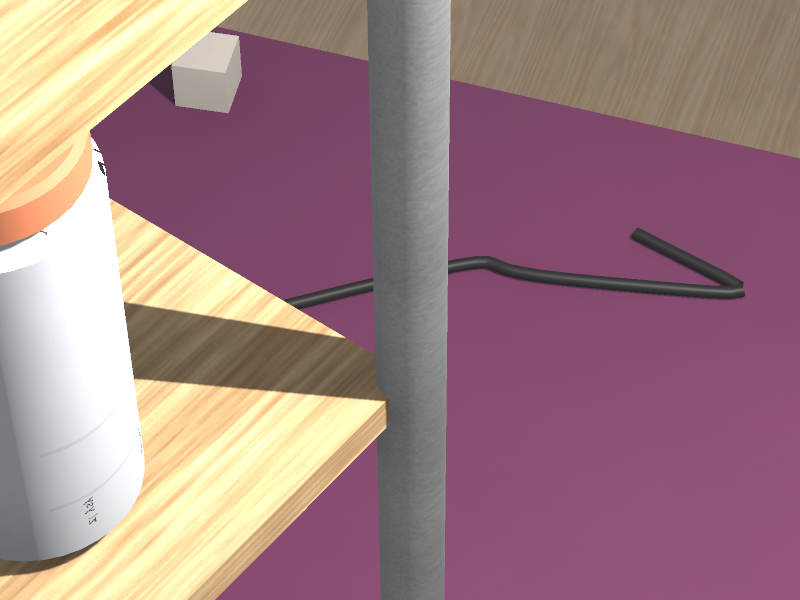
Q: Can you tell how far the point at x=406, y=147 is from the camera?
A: The point at x=406, y=147 sits about 663 mm away.
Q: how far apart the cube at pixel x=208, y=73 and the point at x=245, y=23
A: I'd say 1359 mm.
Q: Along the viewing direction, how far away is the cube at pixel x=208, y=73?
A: It's 1121 mm away.
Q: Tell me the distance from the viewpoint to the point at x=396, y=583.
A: It's roughly 814 mm from the lens.
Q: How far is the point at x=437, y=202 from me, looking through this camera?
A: That's 683 mm.
